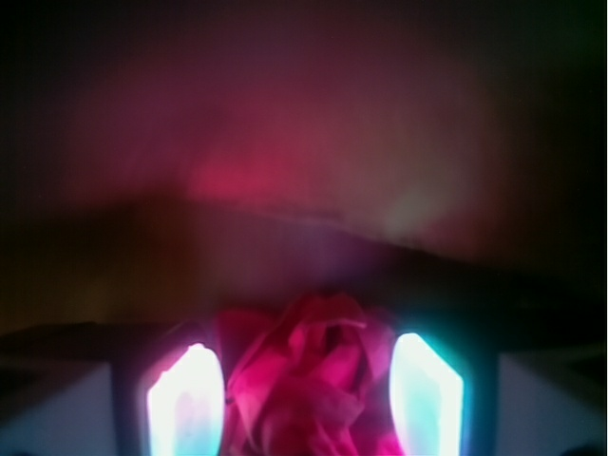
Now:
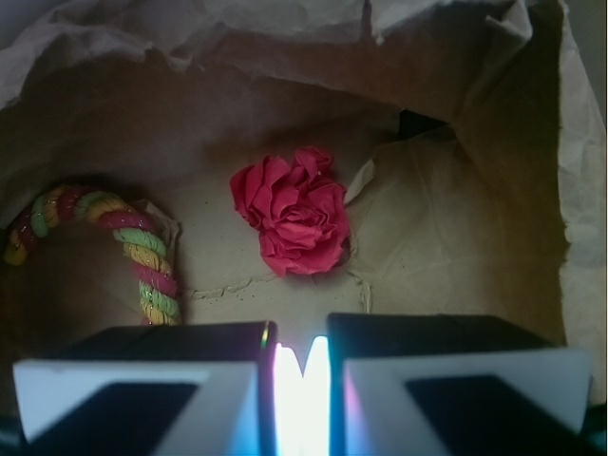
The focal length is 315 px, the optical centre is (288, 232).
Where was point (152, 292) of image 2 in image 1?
out of view
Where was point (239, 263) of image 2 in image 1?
out of view
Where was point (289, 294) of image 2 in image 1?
out of view
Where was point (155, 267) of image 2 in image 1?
out of view
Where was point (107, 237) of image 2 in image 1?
out of view
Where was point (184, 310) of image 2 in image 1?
out of view
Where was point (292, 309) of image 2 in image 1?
out of view
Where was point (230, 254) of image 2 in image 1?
out of view
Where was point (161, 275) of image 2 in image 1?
out of view
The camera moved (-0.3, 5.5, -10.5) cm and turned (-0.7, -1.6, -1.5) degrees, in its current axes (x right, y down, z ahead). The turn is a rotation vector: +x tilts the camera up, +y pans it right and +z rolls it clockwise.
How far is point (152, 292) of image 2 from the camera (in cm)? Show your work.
Match in image 1: out of view, so can't triangulate
Depth ~ 15.2 cm
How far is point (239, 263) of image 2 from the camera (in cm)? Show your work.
Match in image 1: out of view, so can't triangulate
Depth ~ 17.4 cm
